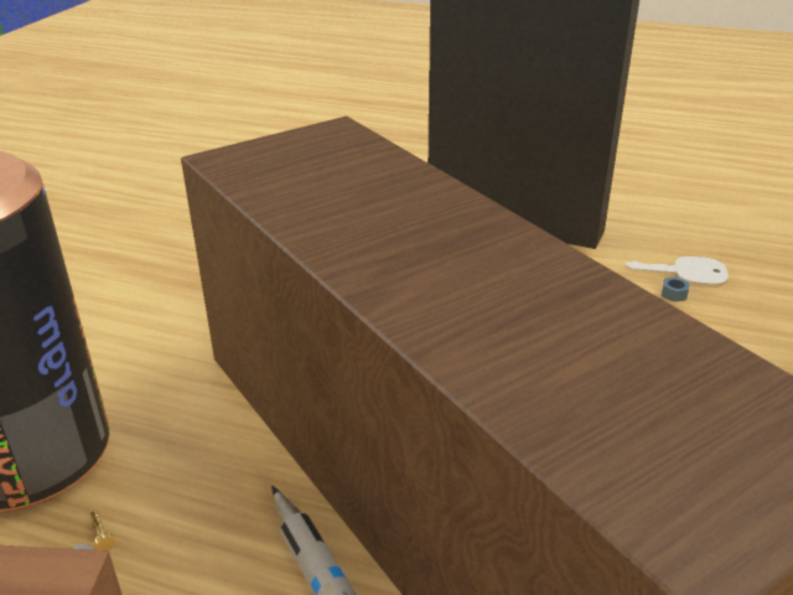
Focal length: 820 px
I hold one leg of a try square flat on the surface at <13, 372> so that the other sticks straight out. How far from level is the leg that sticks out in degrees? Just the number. 0
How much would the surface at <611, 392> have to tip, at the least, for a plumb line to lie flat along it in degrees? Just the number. 90
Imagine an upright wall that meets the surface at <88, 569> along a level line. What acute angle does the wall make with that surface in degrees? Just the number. 90
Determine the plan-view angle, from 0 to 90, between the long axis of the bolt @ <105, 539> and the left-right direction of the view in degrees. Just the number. 59
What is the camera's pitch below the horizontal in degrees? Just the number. 34
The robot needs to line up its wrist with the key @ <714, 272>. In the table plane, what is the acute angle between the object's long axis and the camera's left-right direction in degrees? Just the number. 11
